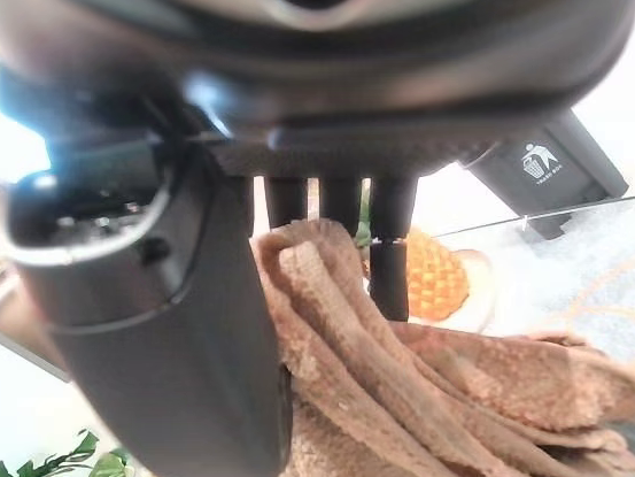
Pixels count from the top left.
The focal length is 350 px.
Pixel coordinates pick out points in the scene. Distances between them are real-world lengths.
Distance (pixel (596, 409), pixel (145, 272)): 4.8 in
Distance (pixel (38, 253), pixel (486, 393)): 4.2 in
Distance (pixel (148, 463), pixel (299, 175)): 2.9 in
